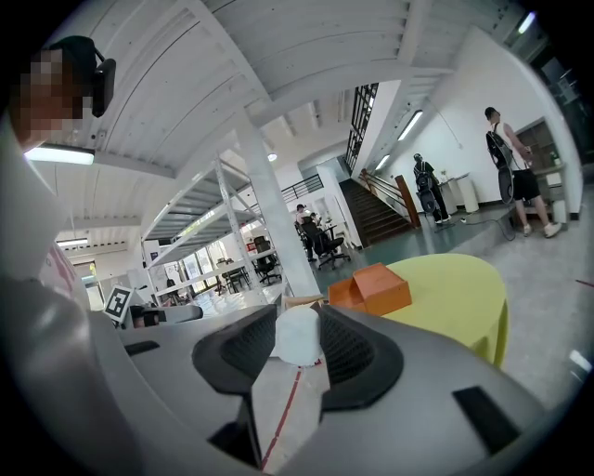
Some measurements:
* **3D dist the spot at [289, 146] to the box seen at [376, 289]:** 8.38 m
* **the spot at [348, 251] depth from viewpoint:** 3.37 m
